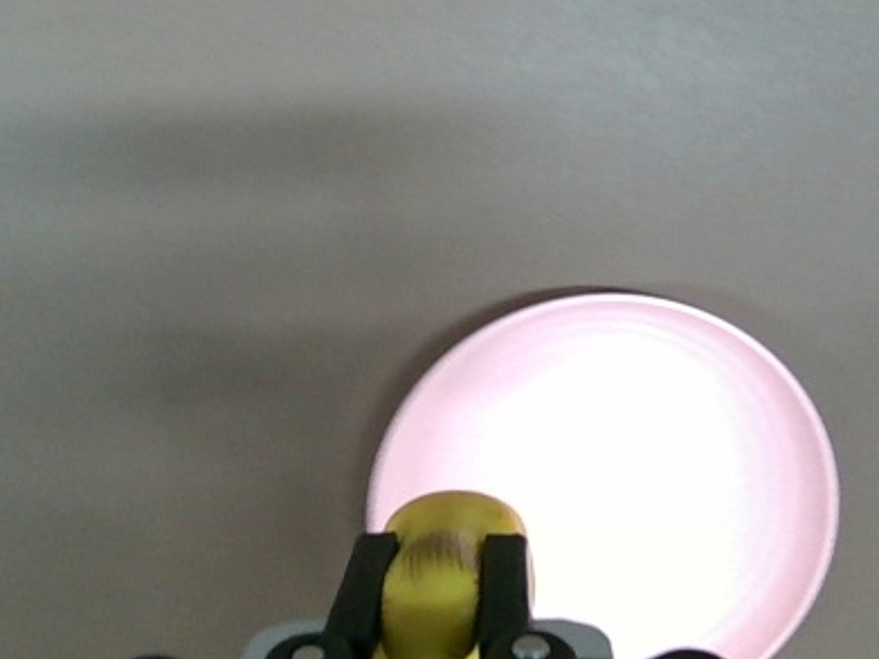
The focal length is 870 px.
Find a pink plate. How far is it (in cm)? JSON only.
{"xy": [659, 453], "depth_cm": 37.3}
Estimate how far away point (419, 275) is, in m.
0.367
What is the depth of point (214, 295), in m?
0.366
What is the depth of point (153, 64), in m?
0.349
